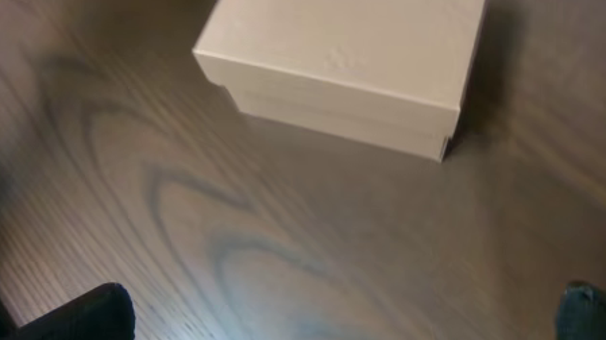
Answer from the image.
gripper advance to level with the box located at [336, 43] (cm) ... 24.0
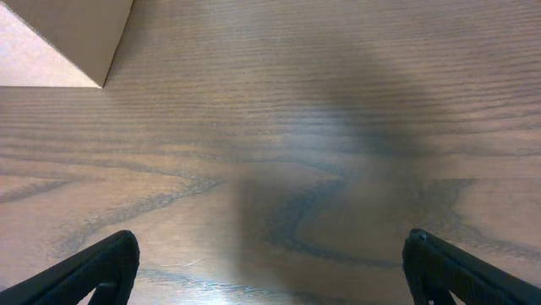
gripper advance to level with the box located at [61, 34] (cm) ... 12.8
